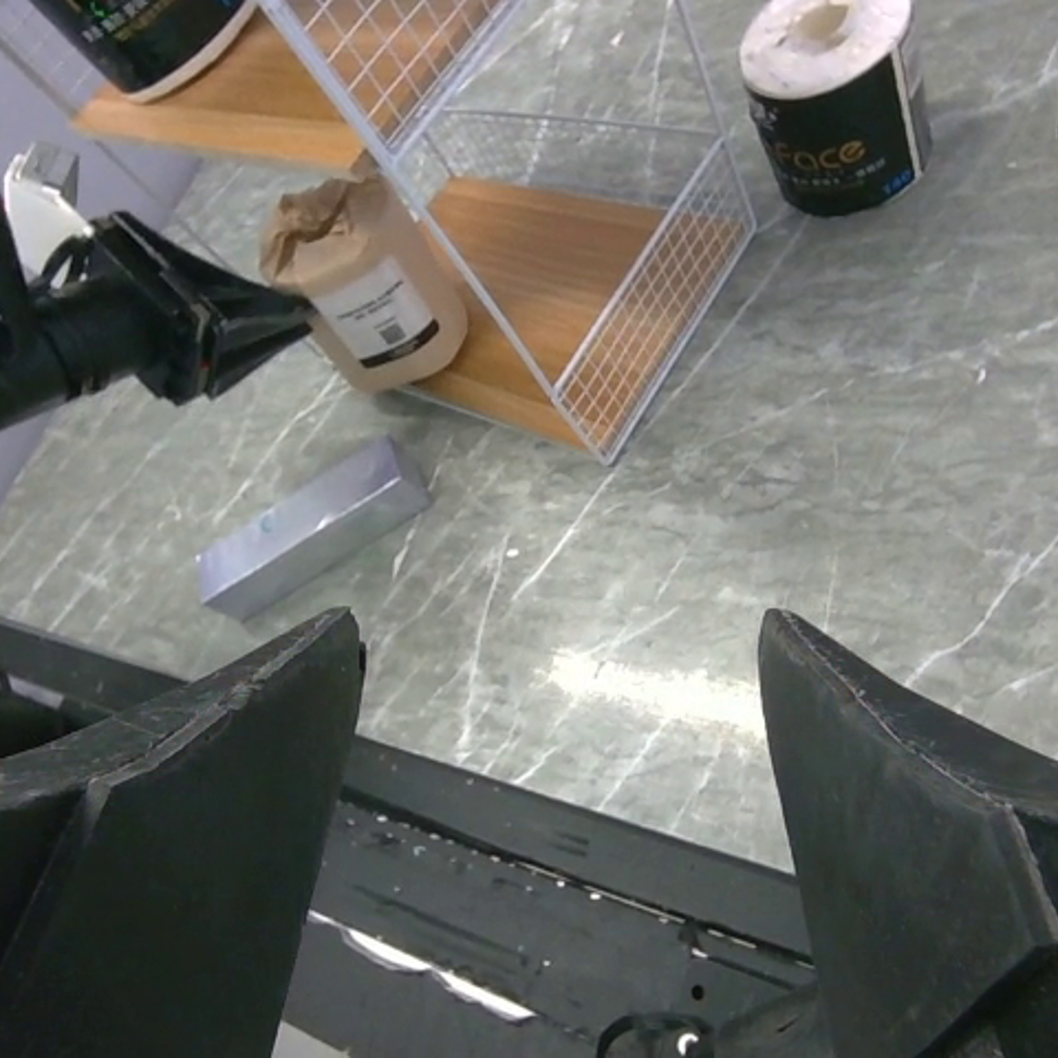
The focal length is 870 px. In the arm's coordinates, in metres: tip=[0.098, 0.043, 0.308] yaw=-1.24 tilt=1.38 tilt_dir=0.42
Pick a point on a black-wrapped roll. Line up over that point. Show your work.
Black-wrapped roll: pixel (153, 45)
Where the gripper would land: (858, 847)
Offset right in the image ~ -0.253 m
Offset up in the image ~ 0.367 m
Image right, in the arm's axes = (cos(yaw), sin(yaw)) = (cos(-1.24), sin(-1.24)) = (0.325, -0.946)
Image up, in the arm's axes = (-sin(yaw), cos(yaw)) = (0.946, 0.325)
Move = offset right * image right + offset up * image up = -0.253 * (0.325, -0.946) + 0.367 * (0.946, 0.325) = (0.265, 0.359) m
Target = tip + move = (0.098, 0.043) + (0.265, 0.359) = (0.363, 0.402) m
Distance to move = sqrt(0.265**2 + 0.359**2) = 0.446 m
Lined up before moving (within 0.02 m)? 0.446 >= 0.02, so no
